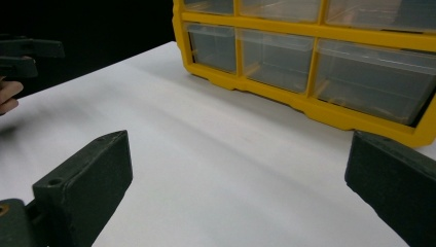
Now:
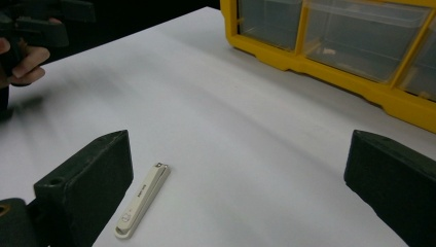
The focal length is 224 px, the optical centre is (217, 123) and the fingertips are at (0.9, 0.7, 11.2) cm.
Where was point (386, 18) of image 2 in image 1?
[290, 44]
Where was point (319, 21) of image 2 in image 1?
[255, 49]
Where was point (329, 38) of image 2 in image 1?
[266, 62]
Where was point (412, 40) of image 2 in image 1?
[311, 60]
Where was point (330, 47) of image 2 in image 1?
[267, 69]
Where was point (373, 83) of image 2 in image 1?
[295, 94]
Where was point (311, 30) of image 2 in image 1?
[248, 56]
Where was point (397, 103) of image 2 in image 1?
[313, 108]
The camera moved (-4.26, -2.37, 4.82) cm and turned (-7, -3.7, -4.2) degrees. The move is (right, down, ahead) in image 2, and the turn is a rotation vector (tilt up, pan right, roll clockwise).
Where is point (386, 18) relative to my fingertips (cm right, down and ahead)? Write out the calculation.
In image 1: (290, 44)
Lens distortion: small
Corrected for the turn = (290, 44) rotated by (7, 3.7, 4.2) degrees = (318, 16)
Disparity in x = 318 − 386 = -68 px
Pixels from centre = 318 − 217 = 101 px
Depth = (focal length × move right − pixels from centre × move ahead) ÷ disparity = (224 × (-4.26) − 101 × 4.82) ÷ (-68) = (-954.24 − 486.82) ÷ (-68) = -1441.06 ÷ (-68) = 21.2 cm
Right of the camera ≈ 16.1 cm
Down from the camera ≈ -10.1 cm
Offset = (right, down, depth) − fingertips = (16.1, -10.1, 21.2) − (0.9, 0.7, 11.2) = (15.2, -10.8, 10.0) cm
Is that point where the fingertips would close? no
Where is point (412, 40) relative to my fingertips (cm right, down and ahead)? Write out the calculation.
In image 1: (311, 60)
Lens distortion: small
Corrected for the turn = (311, 60) rotated by (7, 3.7, 4.2) degrees = (339, 35)
Disparity in x = 339 − 412 = -73 px
Pixels from centre = 339 − 217 = 122 px
Depth = (focal length × move right − pixels from centre × move ahead) ÷ disparity = (224 × (-4.26) − 122 × 4.82) ÷ (-73) = (-954.24 − 588.04) ÷ (-73) = -1542.28 ÷ (-73) = 21.1 cm
Right of the camera = (x − centre x) × depth ÷ focal length = (412 − 217) × 21.1 ÷ 224 = 18.4 cm
Down from the camera = (y − centre y) × depth ÷ focal length = (40 − 123) × 21.1 ÷ 224 = -7.8 cm
Offset = (right, down, depth) − fingertips = (18.4, -7.8, 21.1) − (0.9, 0.7, 11.2) = (17.5, -8.5, 9.9) cm
Is that point where the fingertips would close? no
